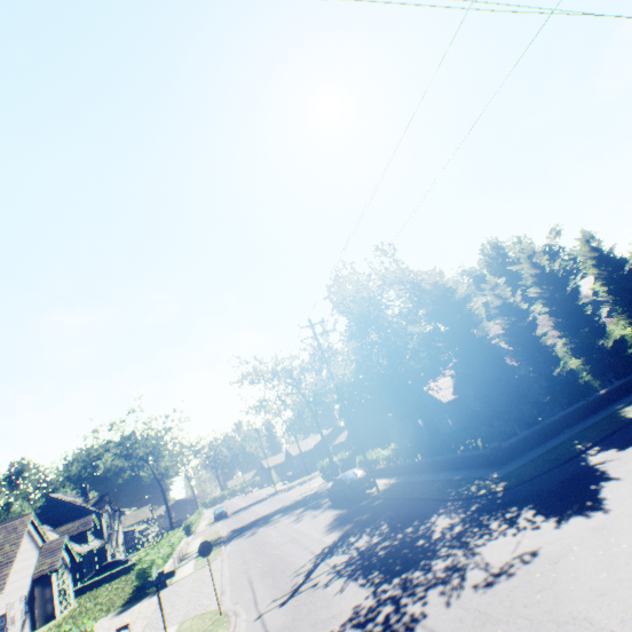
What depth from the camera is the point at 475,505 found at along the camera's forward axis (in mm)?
13068

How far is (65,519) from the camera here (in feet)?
158

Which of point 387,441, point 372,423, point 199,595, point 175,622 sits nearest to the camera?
point 175,622

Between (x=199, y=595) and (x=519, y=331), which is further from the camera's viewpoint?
(x=519, y=331)

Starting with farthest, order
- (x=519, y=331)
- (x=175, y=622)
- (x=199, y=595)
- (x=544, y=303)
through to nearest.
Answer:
(x=544, y=303)
(x=519, y=331)
(x=199, y=595)
(x=175, y=622)

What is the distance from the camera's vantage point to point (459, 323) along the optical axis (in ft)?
66.3

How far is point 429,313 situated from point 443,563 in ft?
49.5

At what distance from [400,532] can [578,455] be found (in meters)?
7.28

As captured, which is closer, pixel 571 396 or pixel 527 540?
pixel 527 540

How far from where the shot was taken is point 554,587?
680 centimetres

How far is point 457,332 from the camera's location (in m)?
20.1

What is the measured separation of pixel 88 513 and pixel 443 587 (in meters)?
55.2

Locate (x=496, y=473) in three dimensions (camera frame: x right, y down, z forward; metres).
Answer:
(7.69, 6.67, 15.68)

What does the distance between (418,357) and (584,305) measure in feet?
36.1

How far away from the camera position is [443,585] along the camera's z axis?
8616 millimetres

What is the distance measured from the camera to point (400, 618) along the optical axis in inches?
317

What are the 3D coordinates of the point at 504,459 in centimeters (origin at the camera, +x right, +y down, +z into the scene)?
(855, 648, 1667)

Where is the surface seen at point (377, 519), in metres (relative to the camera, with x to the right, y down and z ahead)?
(2.85, 9.30, 17.14)

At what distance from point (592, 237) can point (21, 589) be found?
48659 millimetres

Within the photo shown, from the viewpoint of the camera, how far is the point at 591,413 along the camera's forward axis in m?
18.9

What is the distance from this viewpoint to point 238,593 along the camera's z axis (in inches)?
587

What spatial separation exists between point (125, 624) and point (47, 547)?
81.7 ft

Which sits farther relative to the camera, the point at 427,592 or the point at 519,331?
the point at 519,331
